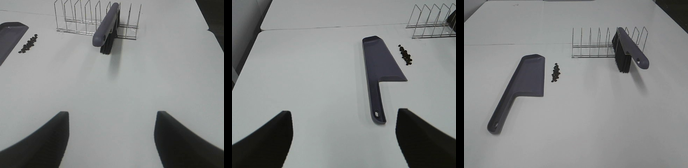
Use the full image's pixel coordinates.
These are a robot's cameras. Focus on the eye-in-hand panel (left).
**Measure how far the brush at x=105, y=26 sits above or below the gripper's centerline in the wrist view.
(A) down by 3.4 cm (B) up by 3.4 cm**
(B) up by 3.4 cm

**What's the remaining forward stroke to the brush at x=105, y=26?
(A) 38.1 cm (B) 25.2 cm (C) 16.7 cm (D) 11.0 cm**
(A) 38.1 cm

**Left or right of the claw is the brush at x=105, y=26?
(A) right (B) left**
(B) left

